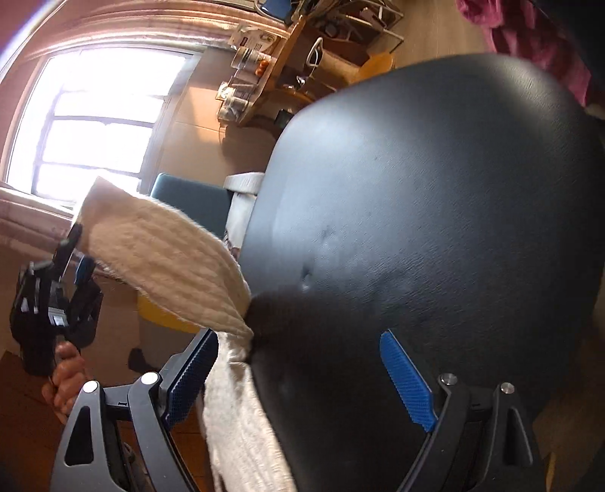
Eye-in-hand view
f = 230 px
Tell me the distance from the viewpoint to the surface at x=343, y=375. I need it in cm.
roughly 18.8cm
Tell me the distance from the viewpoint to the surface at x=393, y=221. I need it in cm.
roughly 17.0cm
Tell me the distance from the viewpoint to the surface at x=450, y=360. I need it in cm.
roughly 10.9cm
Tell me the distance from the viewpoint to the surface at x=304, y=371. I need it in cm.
roughly 23.9cm
